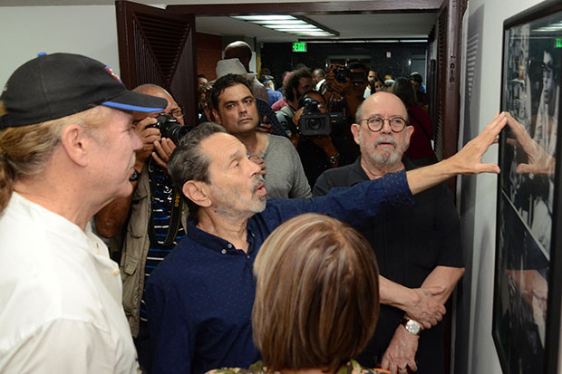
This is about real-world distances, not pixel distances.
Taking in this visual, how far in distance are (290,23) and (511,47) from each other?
271 inches

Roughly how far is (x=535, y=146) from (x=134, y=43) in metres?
2.54

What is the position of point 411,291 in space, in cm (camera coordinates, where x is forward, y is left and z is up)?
(192, -47, -38)

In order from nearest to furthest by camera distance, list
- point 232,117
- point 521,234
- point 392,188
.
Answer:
1. point 521,234
2. point 392,188
3. point 232,117

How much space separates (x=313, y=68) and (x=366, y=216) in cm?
1404

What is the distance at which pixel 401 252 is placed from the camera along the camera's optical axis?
2.00 m

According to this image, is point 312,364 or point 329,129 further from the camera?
point 329,129

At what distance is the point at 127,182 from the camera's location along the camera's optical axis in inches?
49.5

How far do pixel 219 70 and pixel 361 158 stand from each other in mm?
2078

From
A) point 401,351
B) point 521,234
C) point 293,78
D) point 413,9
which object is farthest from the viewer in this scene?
point 293,78

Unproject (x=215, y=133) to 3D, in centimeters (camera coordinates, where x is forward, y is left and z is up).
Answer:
(175, 22, 18)

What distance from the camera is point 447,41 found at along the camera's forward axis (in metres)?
2.50

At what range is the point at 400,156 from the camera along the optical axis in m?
2.06

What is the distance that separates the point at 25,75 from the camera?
1111 mm

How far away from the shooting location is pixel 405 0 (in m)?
3.09

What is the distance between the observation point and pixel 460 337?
2.58m

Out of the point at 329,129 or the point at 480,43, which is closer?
the point at 480,43

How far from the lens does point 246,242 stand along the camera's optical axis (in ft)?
5.56

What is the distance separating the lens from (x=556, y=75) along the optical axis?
823 millimetres

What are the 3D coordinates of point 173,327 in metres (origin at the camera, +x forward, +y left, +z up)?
(1.51, 0.31, -0.40)

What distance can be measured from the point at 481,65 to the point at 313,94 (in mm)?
1536

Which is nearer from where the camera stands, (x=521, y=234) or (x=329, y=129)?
(x=521, y=234)

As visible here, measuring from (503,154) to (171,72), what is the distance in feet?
8.73
